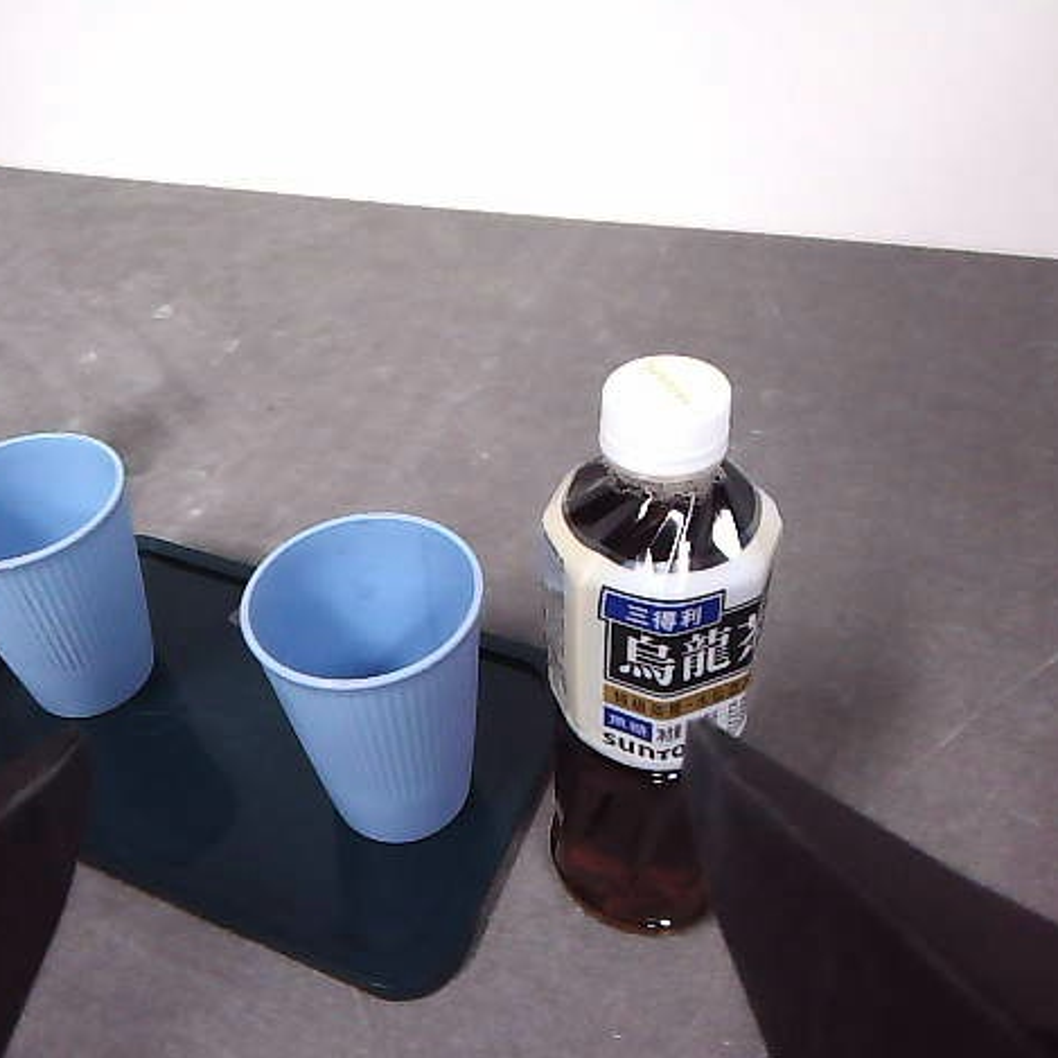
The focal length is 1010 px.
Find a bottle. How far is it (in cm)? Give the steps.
Pixel: (662, 540)
Opposite edges: (547, 623), (749, 660)
Size in pixels = √((749 − 547)² + (660 − 623)²) = 205 px
Physical size ≈ 5.4 cm
Depth = focal length × physical size / size in pixels = 1010 × 5.4 / 205 = 26.6 cm
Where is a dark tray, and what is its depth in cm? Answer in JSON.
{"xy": [215, 817], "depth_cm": 40.6}
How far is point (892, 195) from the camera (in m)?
0.661
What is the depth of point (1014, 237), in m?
0.646
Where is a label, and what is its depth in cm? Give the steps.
Pixel: (650, 648)
Opposite edges: (546, 619), (758, 634)
Size in pixels = √((758 − 546)² + (634 − 619)²) = 213 px
Physical size ≈ 5.6 cm
Depth = focal length × physical size / size in pixels = 1010 × 5.6 / 213 = 26.6 cm
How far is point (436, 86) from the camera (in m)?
0.742
